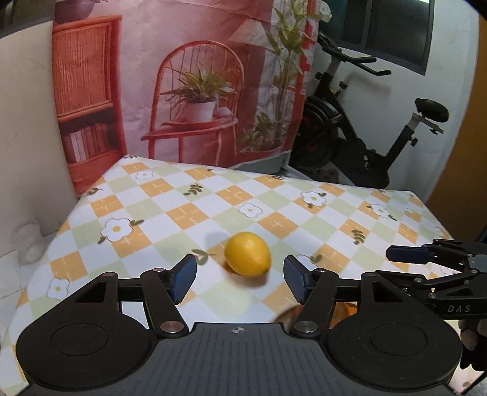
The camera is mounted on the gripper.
teleop here, will the lemon fit between the pads at 10 cm open? Answer yes or no.
Answer:
yes
Length of the straight line joining the exercise bike at [318, 145] and the lemon at [247, 253] (centimetres)? Leave out the unit.
Answer:
127.7
Tell me how far into the scene the exercise bike sits, measured from the camera. I need it in centimetres. Leave out the unit.
Answer:
136.3
